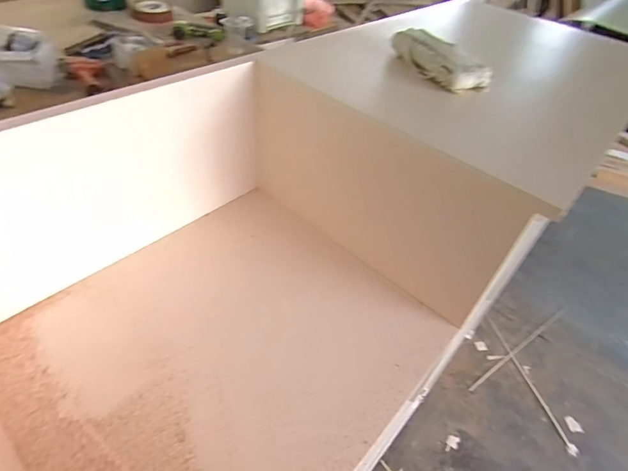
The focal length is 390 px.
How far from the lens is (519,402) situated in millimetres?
1548

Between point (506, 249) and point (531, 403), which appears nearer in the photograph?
point (506, 249)

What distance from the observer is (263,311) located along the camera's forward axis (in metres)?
0.644

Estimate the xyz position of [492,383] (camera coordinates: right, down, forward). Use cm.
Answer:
(72.1, 59.8, 157.6)

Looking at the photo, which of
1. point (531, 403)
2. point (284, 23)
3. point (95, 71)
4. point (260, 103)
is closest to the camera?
point (260, 103)

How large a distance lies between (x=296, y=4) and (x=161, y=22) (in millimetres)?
756

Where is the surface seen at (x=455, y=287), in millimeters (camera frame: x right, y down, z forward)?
(227, 83, 626)

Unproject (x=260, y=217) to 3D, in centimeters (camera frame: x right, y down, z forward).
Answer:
(-10.9, -3.7, 78.9)

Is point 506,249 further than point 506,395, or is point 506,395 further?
point 506,395

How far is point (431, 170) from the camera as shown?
0.592m

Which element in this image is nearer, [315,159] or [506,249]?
[506,249]

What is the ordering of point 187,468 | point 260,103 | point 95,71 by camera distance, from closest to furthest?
1. point 187,468
2. point 260,103
3. point 95,71

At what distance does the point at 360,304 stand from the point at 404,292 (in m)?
0.085

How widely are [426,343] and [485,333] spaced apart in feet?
4.410

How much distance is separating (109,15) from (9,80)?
0.718m

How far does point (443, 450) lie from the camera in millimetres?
1394

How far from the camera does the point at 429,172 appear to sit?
59.5cm

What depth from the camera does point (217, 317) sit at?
0.614m

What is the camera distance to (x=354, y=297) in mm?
683

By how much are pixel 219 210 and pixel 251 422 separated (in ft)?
1.395

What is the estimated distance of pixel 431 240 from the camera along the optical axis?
0.638 m

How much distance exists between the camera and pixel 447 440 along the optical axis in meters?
1.425

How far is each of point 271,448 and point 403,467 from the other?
106.7cm
